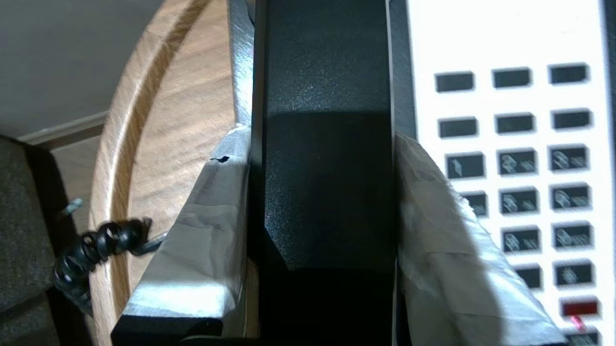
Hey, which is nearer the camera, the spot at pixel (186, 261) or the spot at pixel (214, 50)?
The spot at pixel (186, 261).
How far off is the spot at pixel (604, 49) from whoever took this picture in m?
0.187 meters.
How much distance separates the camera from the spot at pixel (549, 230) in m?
0.188 meters.
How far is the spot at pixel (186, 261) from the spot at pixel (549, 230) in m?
0.170 meters.
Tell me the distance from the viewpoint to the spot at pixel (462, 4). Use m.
0.182 meters.
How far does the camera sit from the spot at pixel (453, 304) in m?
0.067 meters.
